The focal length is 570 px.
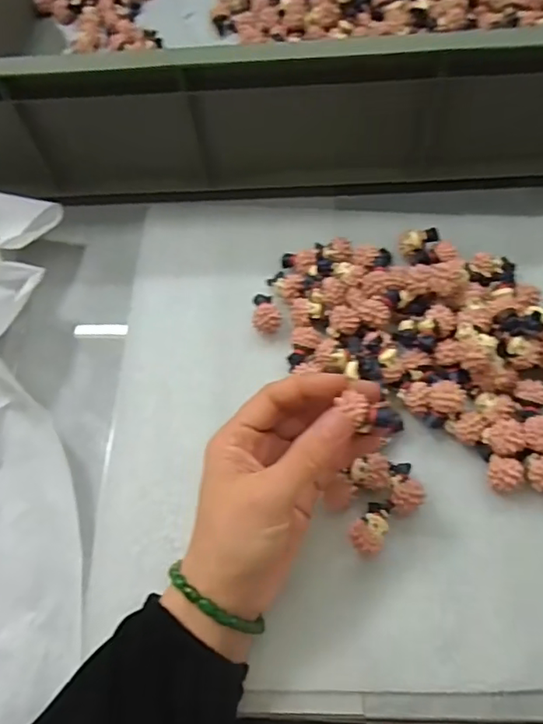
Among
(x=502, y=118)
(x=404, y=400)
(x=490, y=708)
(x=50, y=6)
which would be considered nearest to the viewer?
(x=490, y=708)

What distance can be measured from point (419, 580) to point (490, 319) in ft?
0.52

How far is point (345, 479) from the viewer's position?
331 mm

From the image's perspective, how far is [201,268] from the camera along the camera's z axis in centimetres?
43.3

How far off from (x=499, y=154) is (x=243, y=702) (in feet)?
1.35

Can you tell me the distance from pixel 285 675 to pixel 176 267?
0.920 feet

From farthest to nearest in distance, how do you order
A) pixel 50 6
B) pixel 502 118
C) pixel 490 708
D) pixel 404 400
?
1. pixel 50 6
2. pixel 502 118
3. pixel 404 400
4. pixel 490 708

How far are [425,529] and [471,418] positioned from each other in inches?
2.78

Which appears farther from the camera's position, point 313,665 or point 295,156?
point 295,156

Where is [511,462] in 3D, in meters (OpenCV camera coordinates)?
(0.136, 0.057, 0.325)

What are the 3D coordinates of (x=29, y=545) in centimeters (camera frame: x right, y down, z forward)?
(-14.1, 10.7, 33.4)

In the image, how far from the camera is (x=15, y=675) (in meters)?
0.30

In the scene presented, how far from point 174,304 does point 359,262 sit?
136mm

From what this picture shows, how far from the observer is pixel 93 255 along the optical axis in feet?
1.48

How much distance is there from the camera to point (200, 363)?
0.39m

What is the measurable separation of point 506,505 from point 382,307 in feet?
0.47

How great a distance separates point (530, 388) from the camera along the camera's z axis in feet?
1.15

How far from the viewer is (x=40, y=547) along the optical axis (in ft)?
1.10

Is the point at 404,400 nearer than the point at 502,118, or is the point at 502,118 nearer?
the point at 404,400

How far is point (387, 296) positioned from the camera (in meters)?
0.38

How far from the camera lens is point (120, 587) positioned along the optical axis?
1.053 ft

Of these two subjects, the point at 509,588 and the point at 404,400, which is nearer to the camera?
the point at 509,588

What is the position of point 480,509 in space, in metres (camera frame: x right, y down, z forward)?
(0.120, 0.085, 0.331)
